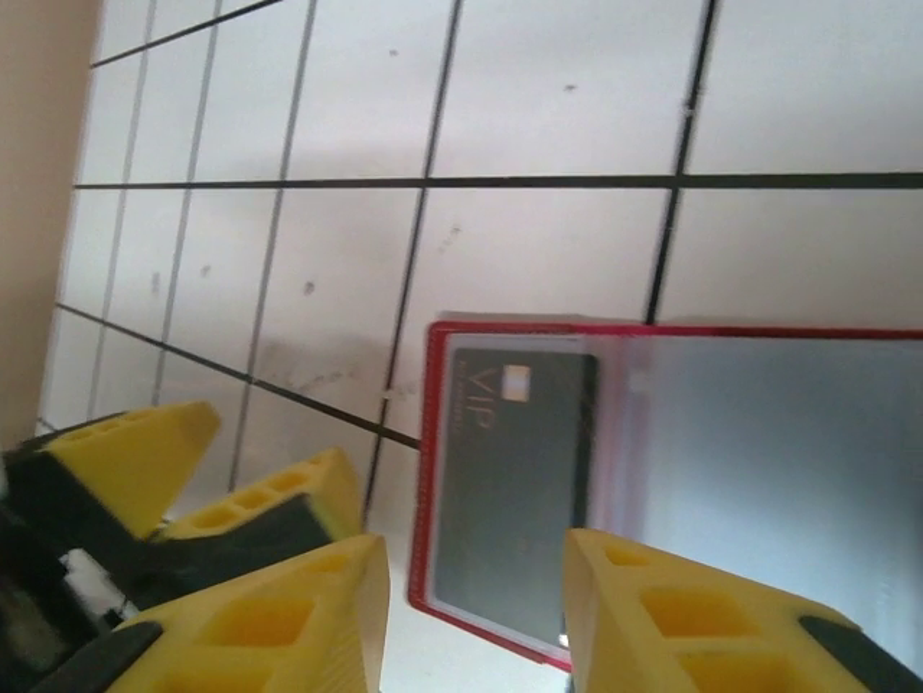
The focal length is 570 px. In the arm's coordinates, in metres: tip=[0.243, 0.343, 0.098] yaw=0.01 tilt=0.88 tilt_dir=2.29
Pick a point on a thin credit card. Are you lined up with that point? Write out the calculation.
Thin credit card: pixel (517, 439)
Going straight down, the gripper lands at: (660, 511)
Gap right in the picture ≈ -0.044 m
Gap up in the picture ≈ 0.020 m
Picture right, in the arm's axes = (cos(yaw), sin(yaw)) = (cos(0.01), sin(0.01)) = (1.000, 0.010)
Picture up, in the arm's axes = (-sin(yaw), cos(yaw)) = (-0.010, 1.000)
Move = gap right × picture right + gap up × picture up = -0.044 × (1.000, 0.010) + 0.020 × (-0.010, 1.000) = (-0.044, 0.020) m
Target = tip + move = (0.243, 0.343) + (-0.044, 0.020) = (0.199, 0.363) m
Distance to move = √((-0.044)² + 0.020²) = 0.048 m
Lined up (within 0.02 m)? 0.048 ≥ 0.02, so no
